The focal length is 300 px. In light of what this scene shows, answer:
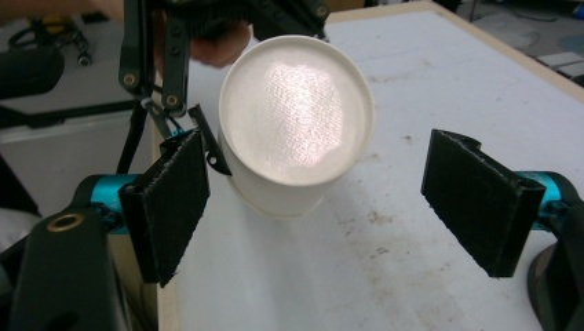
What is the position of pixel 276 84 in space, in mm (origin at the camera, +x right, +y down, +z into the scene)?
(-7, -35, 131)

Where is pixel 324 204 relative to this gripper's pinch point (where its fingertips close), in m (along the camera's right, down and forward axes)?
(0.021, 0.030, 0.162)

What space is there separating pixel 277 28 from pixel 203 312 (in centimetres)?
19.5

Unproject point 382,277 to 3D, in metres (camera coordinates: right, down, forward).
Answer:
(0.070, 0.087, 0.229)

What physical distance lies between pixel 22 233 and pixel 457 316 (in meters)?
0.403

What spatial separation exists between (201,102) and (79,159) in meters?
0.959

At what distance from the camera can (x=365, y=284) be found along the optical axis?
22.5 centimetres

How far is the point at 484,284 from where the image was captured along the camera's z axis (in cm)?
22.5

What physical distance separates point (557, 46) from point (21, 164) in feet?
9.528

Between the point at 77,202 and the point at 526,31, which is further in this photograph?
the point at 526,31

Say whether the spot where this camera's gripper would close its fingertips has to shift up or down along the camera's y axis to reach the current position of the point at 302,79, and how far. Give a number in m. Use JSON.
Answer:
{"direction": "up", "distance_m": 0.044}

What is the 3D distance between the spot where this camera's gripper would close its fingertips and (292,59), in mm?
57

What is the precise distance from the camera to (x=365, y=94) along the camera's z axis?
5.14 inches

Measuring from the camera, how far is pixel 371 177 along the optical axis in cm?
29.7

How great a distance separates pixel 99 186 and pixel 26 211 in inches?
19.17

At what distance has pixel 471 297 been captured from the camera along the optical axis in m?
0.219

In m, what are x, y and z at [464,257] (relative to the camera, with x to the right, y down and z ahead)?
(0.140, 0.074, 0.240)

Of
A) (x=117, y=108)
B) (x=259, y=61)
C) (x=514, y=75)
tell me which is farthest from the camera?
(x=117, y=108)

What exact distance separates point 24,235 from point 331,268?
0.310 meters

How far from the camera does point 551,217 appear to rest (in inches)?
2.65

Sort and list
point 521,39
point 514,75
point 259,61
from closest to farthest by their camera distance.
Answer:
1. point 259,61
2. point 514,75
3. point 521,39

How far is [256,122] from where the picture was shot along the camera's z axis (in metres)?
0.134

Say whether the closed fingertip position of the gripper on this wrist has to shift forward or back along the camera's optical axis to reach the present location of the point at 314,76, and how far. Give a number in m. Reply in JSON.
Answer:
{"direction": "forward", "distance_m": 0.020}

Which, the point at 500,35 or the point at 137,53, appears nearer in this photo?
the point at 137,53

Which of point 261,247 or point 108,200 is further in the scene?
point 261,247

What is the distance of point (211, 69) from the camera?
1.424ft

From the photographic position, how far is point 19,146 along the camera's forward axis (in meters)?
1.118
